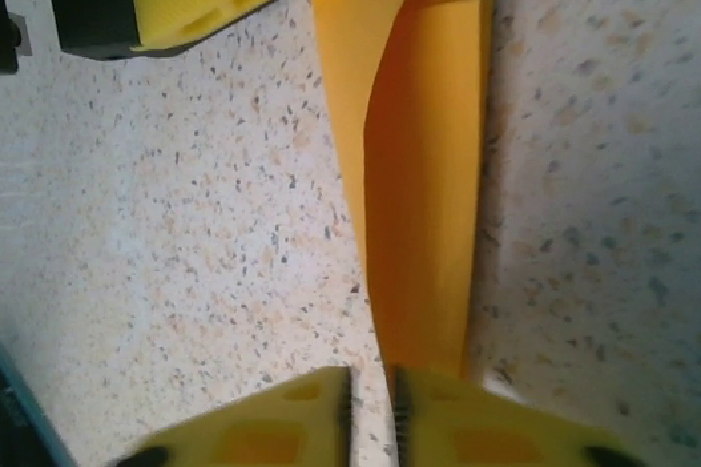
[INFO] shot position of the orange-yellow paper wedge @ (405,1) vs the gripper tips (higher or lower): higher
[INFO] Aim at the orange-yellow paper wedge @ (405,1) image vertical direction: up
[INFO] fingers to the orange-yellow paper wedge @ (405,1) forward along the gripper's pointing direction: 1.6 in
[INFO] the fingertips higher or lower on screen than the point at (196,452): higher
